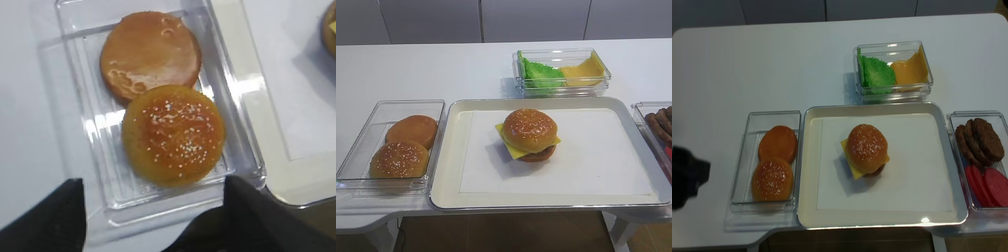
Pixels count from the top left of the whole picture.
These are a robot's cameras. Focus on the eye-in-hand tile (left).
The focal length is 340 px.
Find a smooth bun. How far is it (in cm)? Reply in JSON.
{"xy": [150, 56], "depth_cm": 32.0}
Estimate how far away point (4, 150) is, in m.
0.32
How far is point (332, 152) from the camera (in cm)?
32.8
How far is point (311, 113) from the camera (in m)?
0.34
